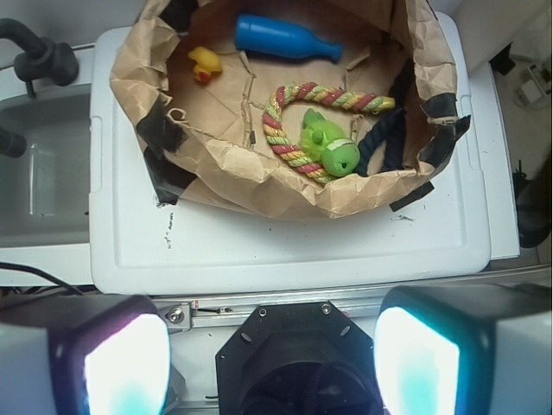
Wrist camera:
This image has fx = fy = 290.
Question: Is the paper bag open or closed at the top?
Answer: The paper bag is wide open at the top.

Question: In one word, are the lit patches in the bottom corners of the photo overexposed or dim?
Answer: Overexposed

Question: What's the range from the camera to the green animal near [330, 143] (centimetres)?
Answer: 27.9 centimeters

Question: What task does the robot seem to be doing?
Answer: It seems to be picking toys out of a bag or putting them into it.

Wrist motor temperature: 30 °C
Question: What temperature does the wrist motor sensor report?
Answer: 30 °C

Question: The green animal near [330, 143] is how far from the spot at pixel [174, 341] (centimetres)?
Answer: 24.7 centimeters

